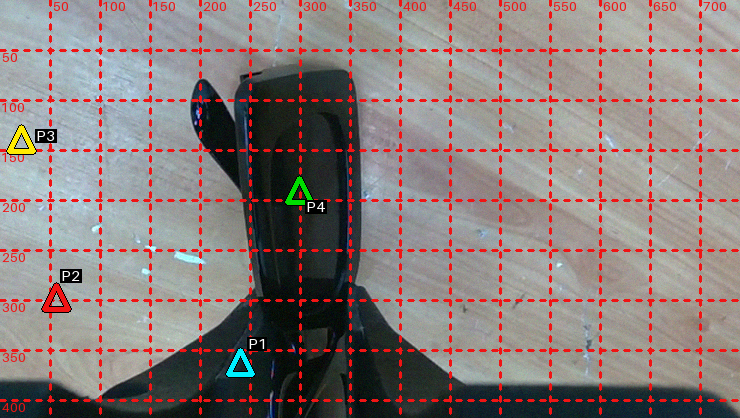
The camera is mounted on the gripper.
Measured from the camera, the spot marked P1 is 87 mm away.
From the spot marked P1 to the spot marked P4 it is 44 mm.
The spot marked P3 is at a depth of 123 mm.
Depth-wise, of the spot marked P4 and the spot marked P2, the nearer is the spot marked P4.
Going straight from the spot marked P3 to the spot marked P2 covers 46 mm.
